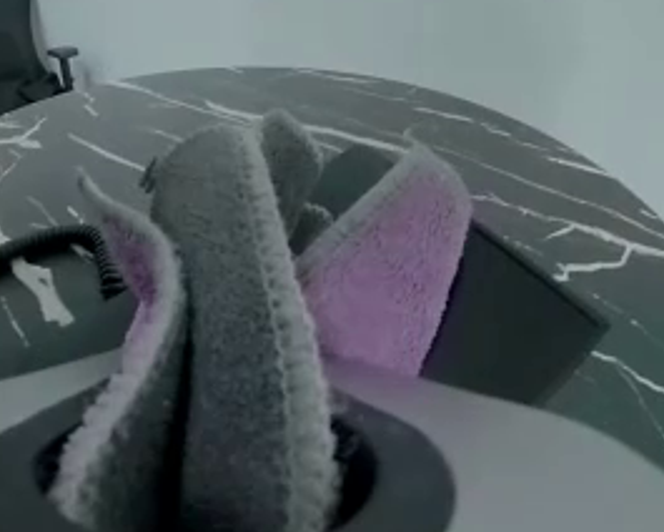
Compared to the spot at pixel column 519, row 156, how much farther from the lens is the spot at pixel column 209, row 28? 14.2 inches
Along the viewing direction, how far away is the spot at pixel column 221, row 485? 2.9 inches
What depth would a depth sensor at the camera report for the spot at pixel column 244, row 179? 3.6 inches
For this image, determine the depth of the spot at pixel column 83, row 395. 2.8 inches
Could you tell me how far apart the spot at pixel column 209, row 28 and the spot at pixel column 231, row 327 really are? 37.7 inches
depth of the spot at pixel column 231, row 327 3.3 inches
